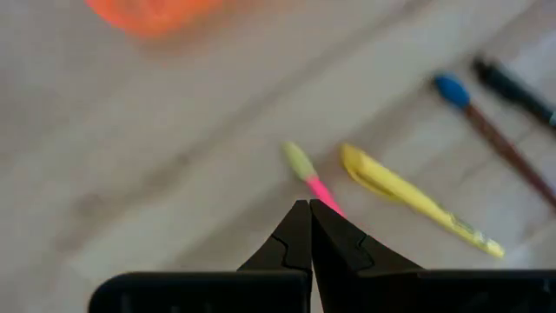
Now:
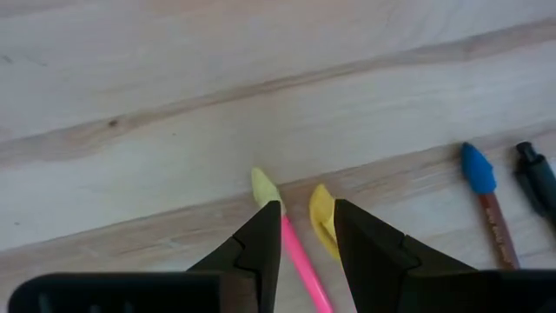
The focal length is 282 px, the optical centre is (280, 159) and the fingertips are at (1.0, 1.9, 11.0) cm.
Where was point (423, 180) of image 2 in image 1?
[418, 112]
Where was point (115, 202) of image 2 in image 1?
[191, 218]
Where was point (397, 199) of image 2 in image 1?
[404, 136]
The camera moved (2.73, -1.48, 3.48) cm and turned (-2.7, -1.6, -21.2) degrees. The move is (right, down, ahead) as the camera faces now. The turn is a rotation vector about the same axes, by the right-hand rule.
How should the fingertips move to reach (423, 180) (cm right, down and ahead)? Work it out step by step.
Same point in image 1: (418, 112)
Lens distortion: small
Corrected for the turn = (418, 112) rotated by (2.7, 1.6, 21.2) degrees = (439, 154)
Disparity in y = 154 − 180 = -26 px
Pixels from centre = 154 − 159 = -5 px
Depth = (focal length × move down − pixels from centre × move ahead) / disparity = (282 × (-1.48) − (-5) × 3.48) / (-26) = (-417.36 − (-17.4)) / (-26) = -399.96 / (-26) = 15.4 cm
Right of the camera = (x − centre x) × depth / focal length = (423 − 280) × 15.4 / 282 = 7.8 cm
Down from the camera = (y − centre y) × depth / focal length = (180 − 159) × 15.4 / 282 = 1.1 cm
From the fingertips = (right, down, depth) − fingertips = (7.8, 1.1, 15.4) − (1.0, 1.9, 11.0) = (6.8, -0.8, 4.4) cm
If I closed now, would that point be between the fingertips? no
